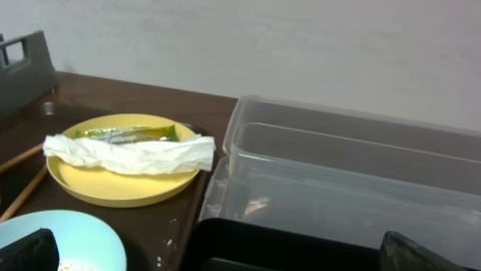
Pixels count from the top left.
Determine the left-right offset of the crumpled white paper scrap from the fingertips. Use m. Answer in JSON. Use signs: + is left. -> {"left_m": 0.10}
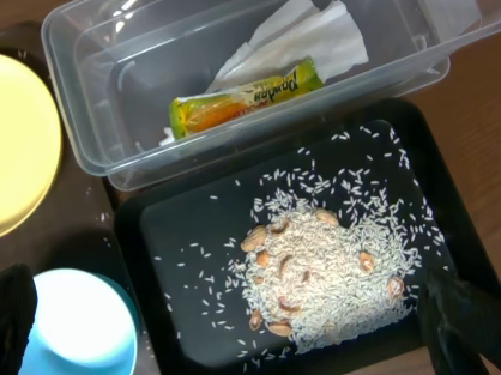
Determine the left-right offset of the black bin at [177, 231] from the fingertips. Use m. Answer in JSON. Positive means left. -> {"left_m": 0.04}
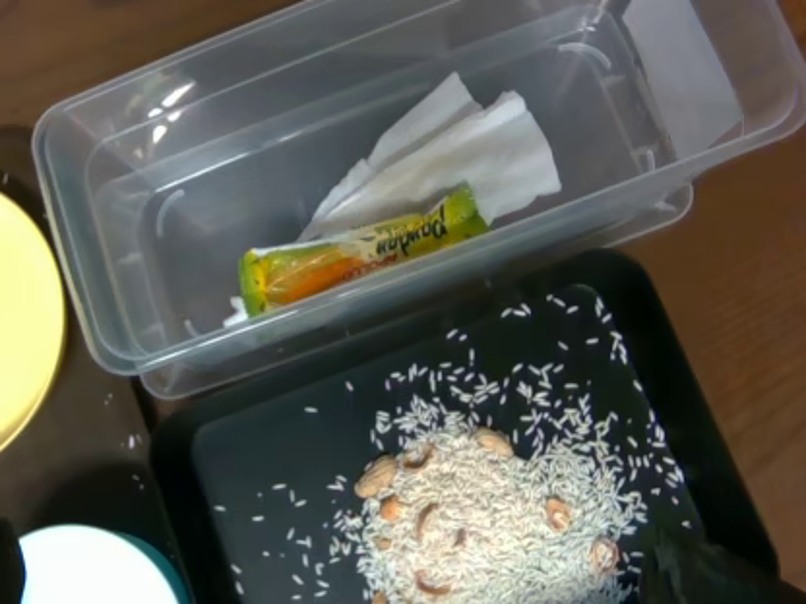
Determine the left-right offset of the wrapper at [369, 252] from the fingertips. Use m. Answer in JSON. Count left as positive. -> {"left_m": -0.02}
